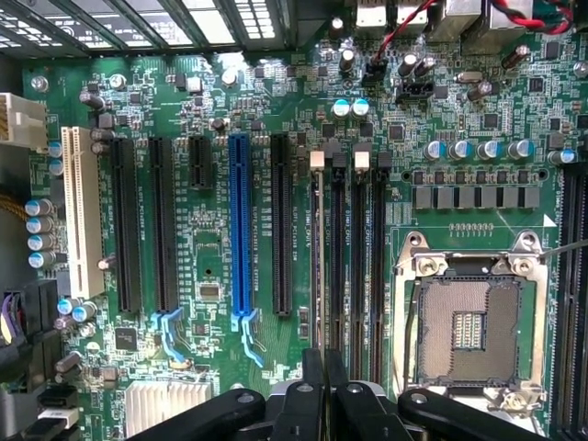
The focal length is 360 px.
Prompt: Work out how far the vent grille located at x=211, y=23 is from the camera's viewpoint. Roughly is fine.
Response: Estimated at 15cm.

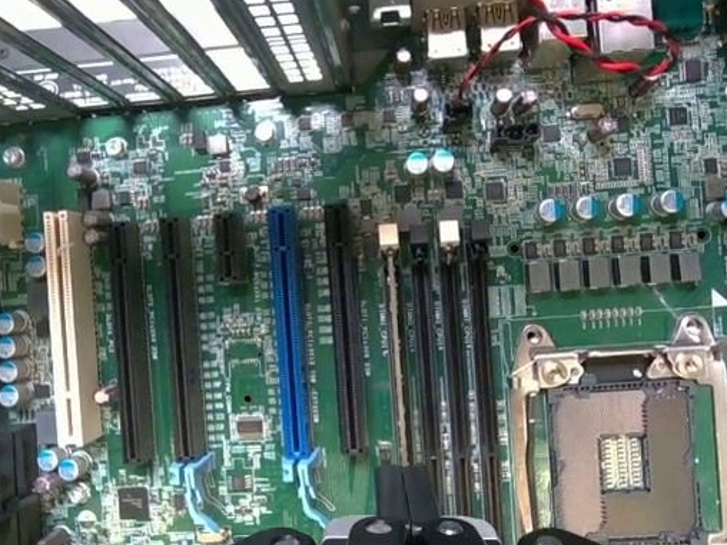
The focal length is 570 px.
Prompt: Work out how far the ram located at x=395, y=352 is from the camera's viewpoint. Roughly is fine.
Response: Estimated at 20cm.

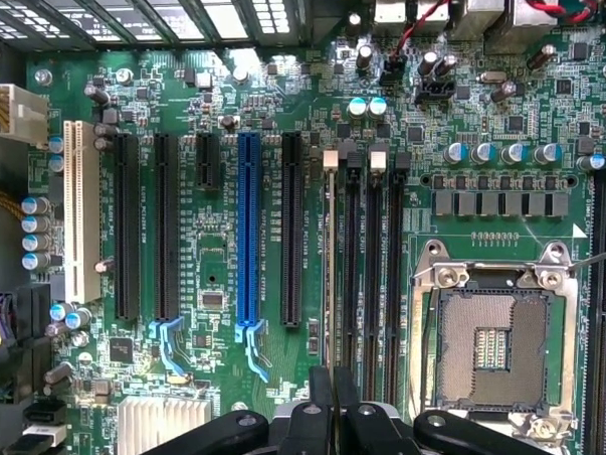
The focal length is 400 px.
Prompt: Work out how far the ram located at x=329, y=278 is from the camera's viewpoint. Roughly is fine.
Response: Estimated at 18cm.

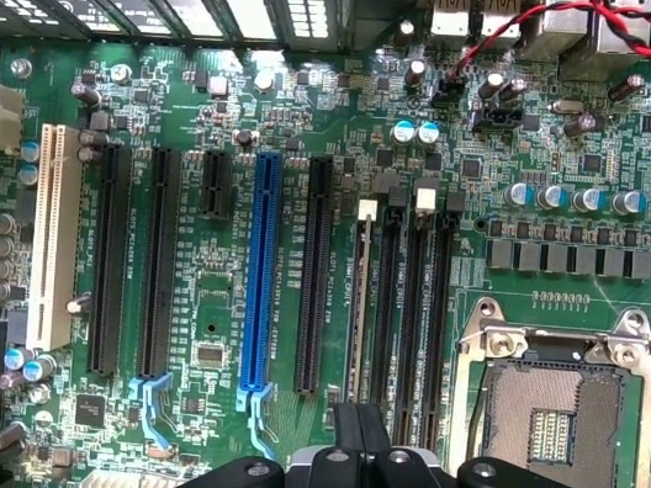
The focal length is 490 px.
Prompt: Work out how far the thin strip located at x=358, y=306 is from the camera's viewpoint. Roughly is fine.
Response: Estimated at 19cm.

